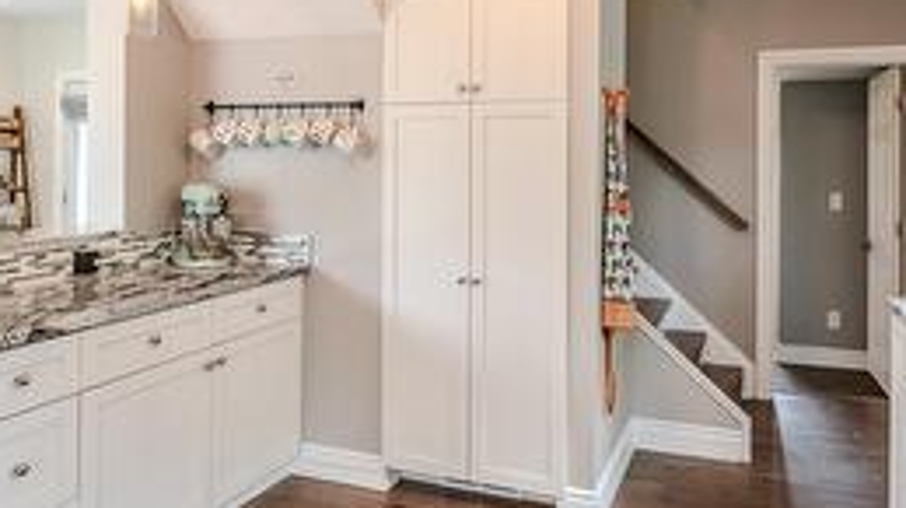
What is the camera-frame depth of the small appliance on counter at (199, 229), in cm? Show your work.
Edge pixels: (202, 181), (202, 268)
True size parallel to the image plane: about 38.2 cm
Apparent size = 268 - 181 = 87 px
Focal length: about 690 px
Depth = focal length * true size / apparent size = 690 * 38.2 / 87 = 303.0 cm
